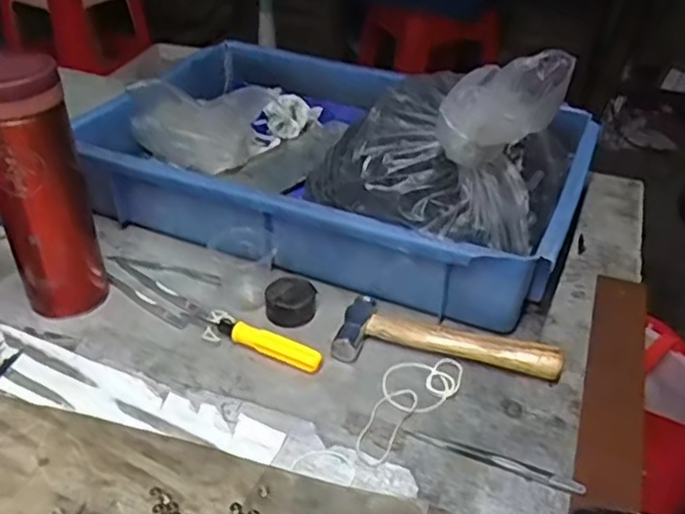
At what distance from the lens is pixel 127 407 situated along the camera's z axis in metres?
0.445

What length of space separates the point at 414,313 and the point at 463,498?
16.9 cm

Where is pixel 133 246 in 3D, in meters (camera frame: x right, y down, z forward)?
(-0.184, -0.009, 0.594)

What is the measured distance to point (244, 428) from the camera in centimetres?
43.0

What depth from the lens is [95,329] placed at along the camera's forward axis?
508 mm

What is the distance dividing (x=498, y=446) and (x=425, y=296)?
0.130 metres

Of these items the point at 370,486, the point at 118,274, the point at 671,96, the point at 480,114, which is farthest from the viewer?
the point at 671,96

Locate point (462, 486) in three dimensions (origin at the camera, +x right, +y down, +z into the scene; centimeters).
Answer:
(7.2, 13.7, 40.3)

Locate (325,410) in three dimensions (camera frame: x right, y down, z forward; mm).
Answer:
(-11, 102, 450)

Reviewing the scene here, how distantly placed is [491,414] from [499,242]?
0.119 metres

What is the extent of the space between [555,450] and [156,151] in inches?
17.66

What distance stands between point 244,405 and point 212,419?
0.075 feet

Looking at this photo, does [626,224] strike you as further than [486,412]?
Yes

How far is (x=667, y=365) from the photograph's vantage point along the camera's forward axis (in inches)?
45.51

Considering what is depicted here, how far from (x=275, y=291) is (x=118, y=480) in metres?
0.180

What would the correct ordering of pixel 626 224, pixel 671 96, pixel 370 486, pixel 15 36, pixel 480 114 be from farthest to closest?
1. pixel 671 96
2. pixel 15 36
3. pixel 626 224
4. pixel 480 114
5. pixel 370 486

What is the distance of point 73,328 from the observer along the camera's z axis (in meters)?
0.509

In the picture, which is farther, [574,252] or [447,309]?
[574,252]

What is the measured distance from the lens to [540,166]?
0.509m

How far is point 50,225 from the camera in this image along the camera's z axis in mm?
475

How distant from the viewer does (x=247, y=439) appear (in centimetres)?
42.5

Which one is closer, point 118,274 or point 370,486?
point 370,486

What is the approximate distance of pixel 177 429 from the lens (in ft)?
1.414
